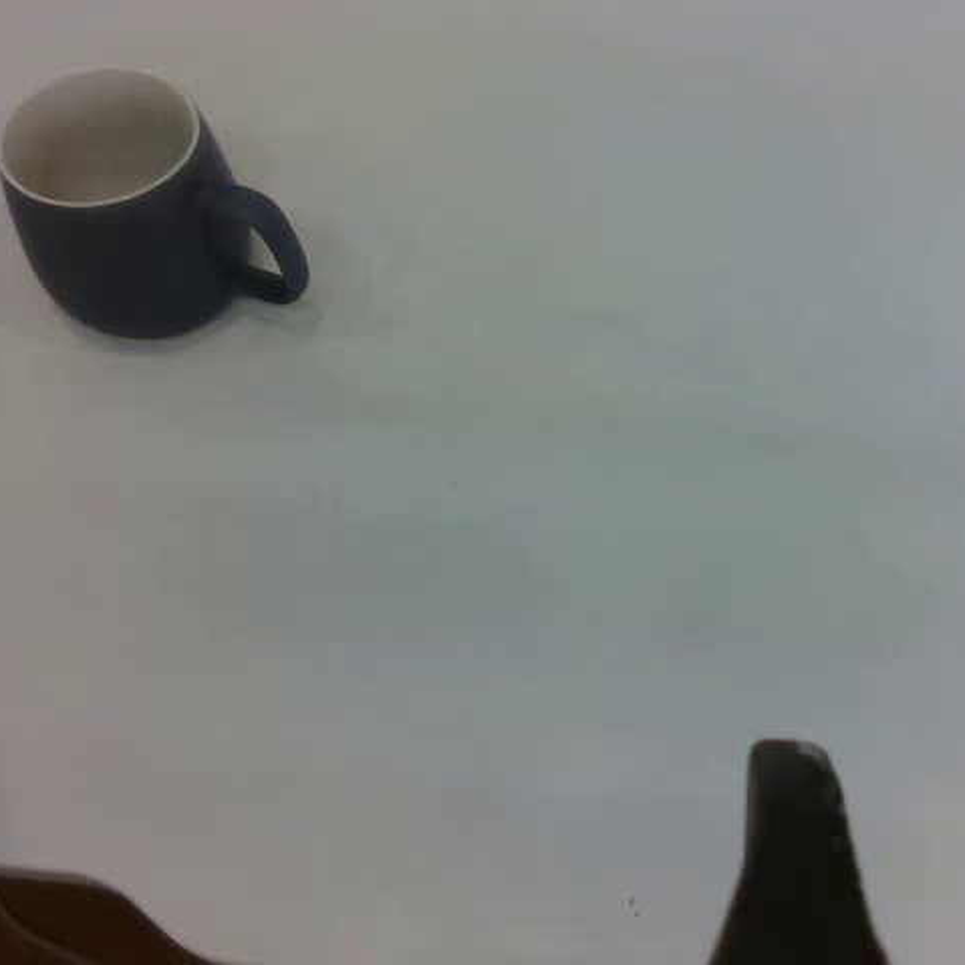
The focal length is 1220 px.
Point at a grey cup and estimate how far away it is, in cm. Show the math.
Pixel: (129, 210)
Edges: (25, 249), (230, 169)
Size in pixels = sqrt((230 - 25)^2 + (249 - 169)^2) = 220 px
Actual size: about 9.0 cm
Distance from the camera = focal length * actual size / size in pixels = 1220 * 9.0 / 220 = 49.9 cm
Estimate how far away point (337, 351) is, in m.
0.56
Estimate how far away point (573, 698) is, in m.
0.48
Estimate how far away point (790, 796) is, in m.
0.11
